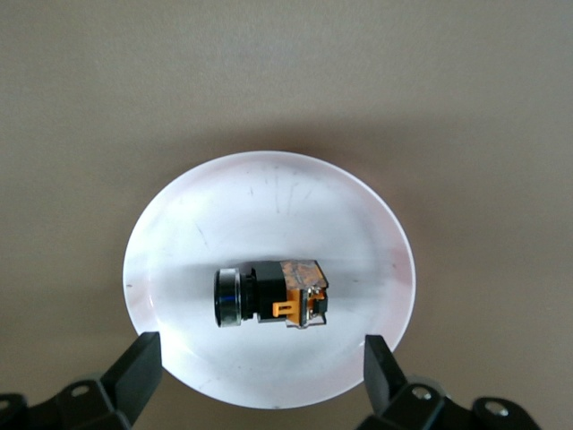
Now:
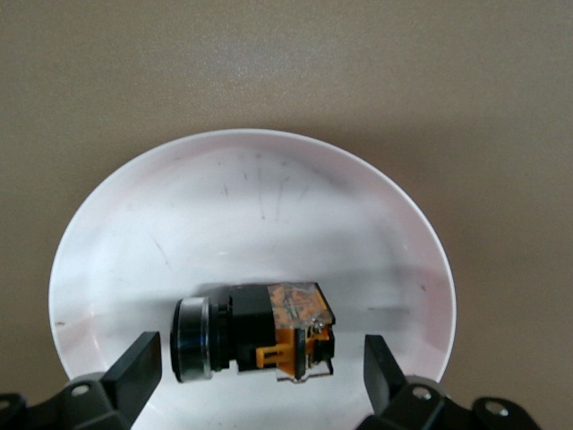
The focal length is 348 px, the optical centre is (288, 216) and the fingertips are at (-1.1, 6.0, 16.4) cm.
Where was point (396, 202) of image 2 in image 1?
[374, 204]
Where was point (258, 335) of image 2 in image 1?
[275, 294]
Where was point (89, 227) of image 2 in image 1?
[152, 217]
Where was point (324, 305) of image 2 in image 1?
[321, 275]
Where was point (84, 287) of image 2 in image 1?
[144, 260]
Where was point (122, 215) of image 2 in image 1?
[175, 208]
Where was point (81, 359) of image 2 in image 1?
[142, 312]
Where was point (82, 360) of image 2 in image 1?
[142, 313]
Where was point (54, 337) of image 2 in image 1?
[125, 295]
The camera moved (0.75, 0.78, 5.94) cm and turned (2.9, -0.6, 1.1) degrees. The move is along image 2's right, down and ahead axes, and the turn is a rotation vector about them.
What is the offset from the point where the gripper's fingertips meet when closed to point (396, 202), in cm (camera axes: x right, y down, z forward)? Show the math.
Match in image 1: (374, 204)
Lens distortion: small
With the camera's turn undone = (374, 204) rotated by (-2.9, 0.6, -1.1) degrees = (378, 220)
Disparity in x = 378 - 396 = -18 px
Pixels from centre = 378 - 288 = 90 px
Depth = (focal length * move right - pixels from centre * move ahead) / disparity = (348 * 0.75 - 90 * 5.94) / (-18) = (261 - 534.6) / (-18) = -273.6 / (-18) = 15.2 cm
Right of the camera = (x - centre x) * depth / focal length = (396 - 288) * 15.2 / 348 = 4.7 cm
Down from the camera = (y - centre y) * depth / focal length = (202 - 216) * 15.2 / 348 = -0.6 cm
From the fingertips = (right, down, depth) - fingertips = (4.7, -0.6, 15.2) - (-1.1, 6.0, 16.4) = (5.8, -6.6, -1.2) cm
Between the fingers? no
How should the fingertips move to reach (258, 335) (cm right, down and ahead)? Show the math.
Match in image 1: (275, 294)
Lens distortion: small
With the camera's turn undone = (275, 294) rotated by (-2.9, 0.6, -1.1) degrees = (280, 313)
Disparity in x = 280 - 258 = 22 px
Pixels from centre = 280 - 288 = -8 px
Depth = (focal length * move right - pixels from centre * move ahead) / disparity = (348 * 0.75 - (-8) * 5.94) / 22 = (261 - (-47.52)) / 22 = 308.52 / 22 = 14.0 cm
Right of the camera = (x - centre x) * depth / focal length = (258 - 288) * 14.0 / 348 = -1.2 cm
Down from the camera = (y - centre y) * depth / focal length = (335 - 216) * 14.0 / 348 = 4.8 cm
From the fingertips = (right, down, depth) - fingertips = (-1.2, 4.8, 14.0) - (-1.1, 6.0, 16.4) = (-0.1, -1.2, -2.4) cm
Between the fingers? maybe
